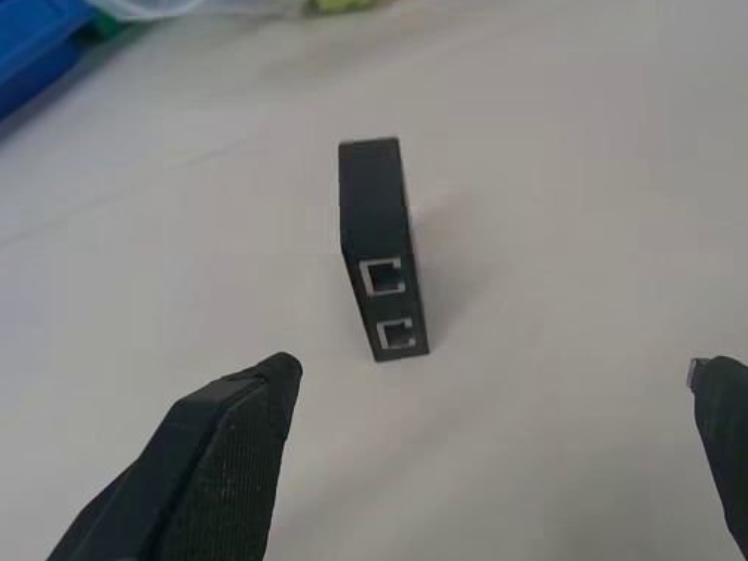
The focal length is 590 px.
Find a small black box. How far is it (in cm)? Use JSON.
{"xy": [374, 207], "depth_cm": 16.8}
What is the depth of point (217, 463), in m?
0.07
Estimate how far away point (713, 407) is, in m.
0.09
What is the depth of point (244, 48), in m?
0.35
